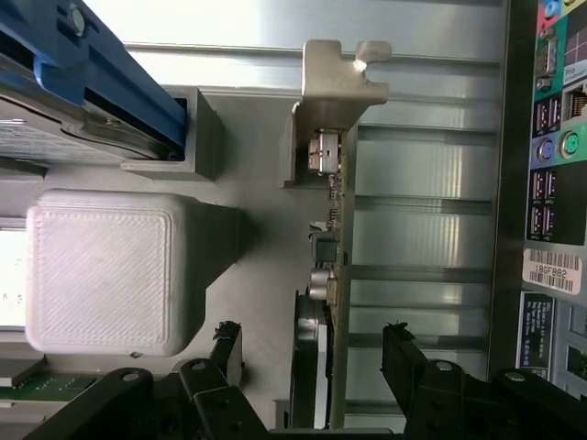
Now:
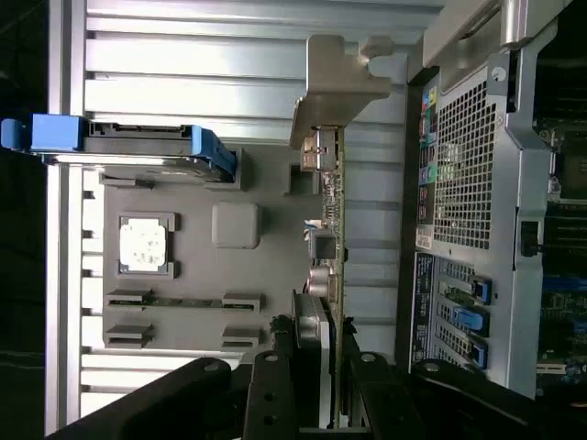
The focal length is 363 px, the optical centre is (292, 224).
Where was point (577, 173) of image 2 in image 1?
out of view
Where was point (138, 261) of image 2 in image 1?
[8, 308]
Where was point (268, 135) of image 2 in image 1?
[254, 80]
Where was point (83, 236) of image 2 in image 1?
out of view
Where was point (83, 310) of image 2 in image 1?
out of view
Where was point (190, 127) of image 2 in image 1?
out of view
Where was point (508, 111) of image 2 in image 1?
out of view
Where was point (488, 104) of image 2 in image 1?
out of view
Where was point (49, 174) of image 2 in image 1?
out of view
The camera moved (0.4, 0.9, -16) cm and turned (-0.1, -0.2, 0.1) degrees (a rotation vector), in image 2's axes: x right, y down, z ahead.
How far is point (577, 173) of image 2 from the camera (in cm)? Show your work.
Match in image 1: out of view, so can't triangulate
Depth ~ 34.5 cm
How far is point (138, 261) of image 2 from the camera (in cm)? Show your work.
Match in image 1: (8, 308)
Lens distortion: small
With the camera's turn undone = (8, 308) rotated by (0.1, 0.2, -0.1) degrees = (10, 308)
Disparity in x = 10 - 138 = -128 px
Pixels from centre = 10 - 292 = -282 px
Depth = (focal length * move right - pixels from centre * move ahead) / disparity = (363 * 0.4 - (-282) * (-16)) / (-128) = (145.2 - 4512) / (-128) = -4366.8 / (-128) = 34.1 cm
